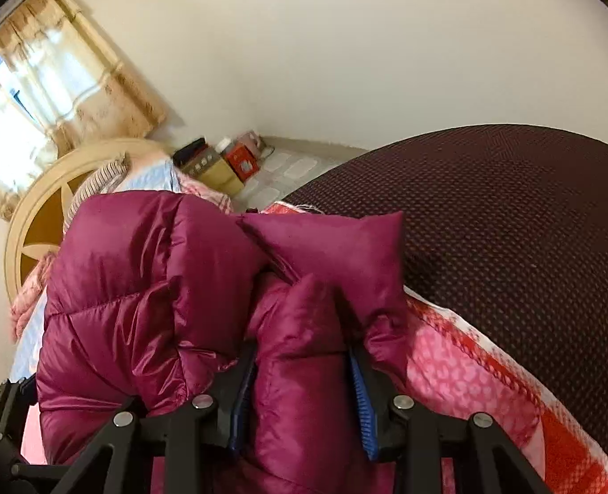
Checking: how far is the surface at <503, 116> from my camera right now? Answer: 644mm
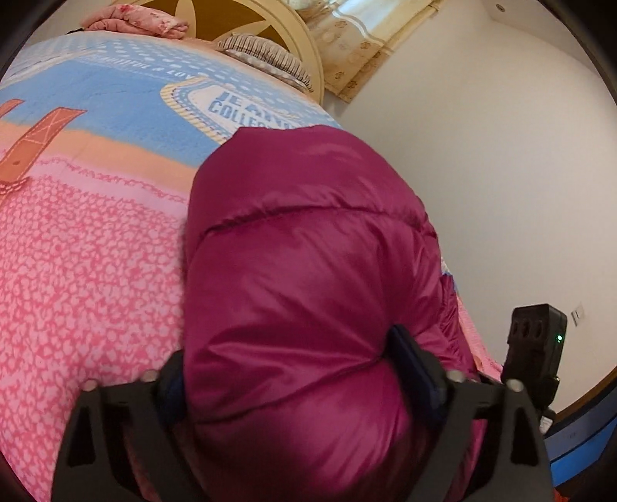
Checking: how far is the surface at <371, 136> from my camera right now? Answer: 1838mm
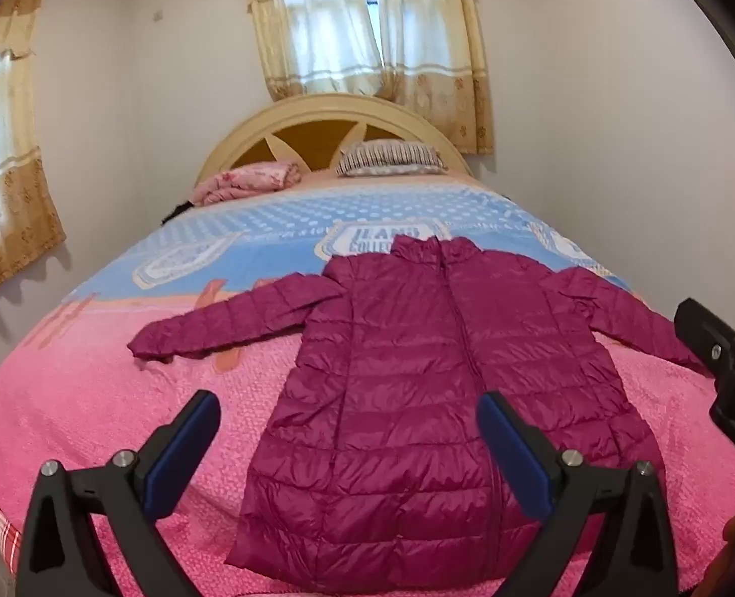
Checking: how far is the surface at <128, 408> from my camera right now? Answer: 302mm
